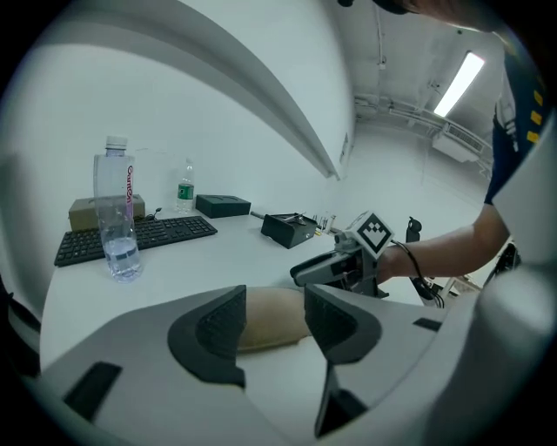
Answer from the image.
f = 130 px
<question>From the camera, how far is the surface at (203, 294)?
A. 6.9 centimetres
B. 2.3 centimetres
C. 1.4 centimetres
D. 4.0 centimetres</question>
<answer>A. 6.9 centimetres</answer>
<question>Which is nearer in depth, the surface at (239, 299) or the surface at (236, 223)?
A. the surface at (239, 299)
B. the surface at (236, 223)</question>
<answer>A. the surface at (239, 299)</answer>
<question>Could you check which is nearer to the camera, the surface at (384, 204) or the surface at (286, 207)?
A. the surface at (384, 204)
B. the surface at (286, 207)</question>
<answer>B. the surface at (286, 207)</answer>
